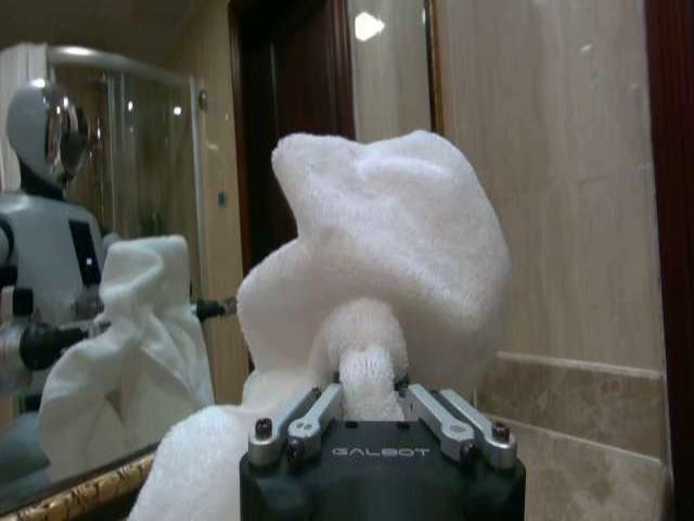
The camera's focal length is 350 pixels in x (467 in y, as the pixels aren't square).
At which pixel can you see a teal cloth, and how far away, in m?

Not in the image.

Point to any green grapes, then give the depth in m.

No green grapes in this image.

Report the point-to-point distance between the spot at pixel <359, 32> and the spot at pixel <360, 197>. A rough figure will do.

1.05 m.

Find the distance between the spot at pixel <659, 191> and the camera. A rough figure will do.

0.62 m.

